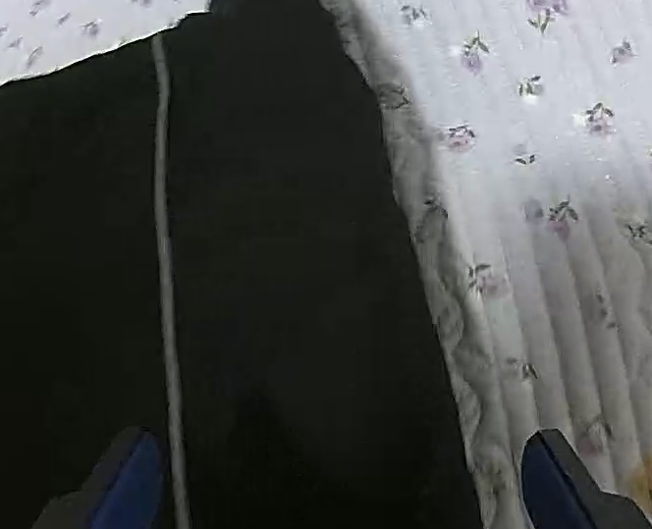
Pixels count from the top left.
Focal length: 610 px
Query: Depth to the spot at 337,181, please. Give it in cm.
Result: 20 cm
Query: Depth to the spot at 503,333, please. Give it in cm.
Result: 20 cm
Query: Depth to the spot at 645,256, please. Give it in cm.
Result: 19 cm
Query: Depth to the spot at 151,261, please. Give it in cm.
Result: 19 cm
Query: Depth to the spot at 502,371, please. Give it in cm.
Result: 20 cm
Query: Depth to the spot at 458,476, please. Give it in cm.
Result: 16 cm
